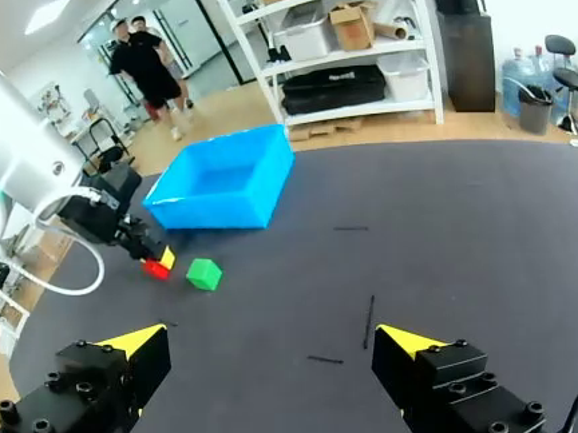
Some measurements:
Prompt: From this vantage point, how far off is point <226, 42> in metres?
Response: 3.10 meters

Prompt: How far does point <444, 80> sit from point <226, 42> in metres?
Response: 2.71 meters

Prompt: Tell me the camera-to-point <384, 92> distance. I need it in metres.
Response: 1.68 meters

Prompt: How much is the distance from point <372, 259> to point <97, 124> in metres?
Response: 4.27 meters

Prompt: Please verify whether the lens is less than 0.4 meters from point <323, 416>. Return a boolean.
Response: True

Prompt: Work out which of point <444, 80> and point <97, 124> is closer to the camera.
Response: Point <444, 80>

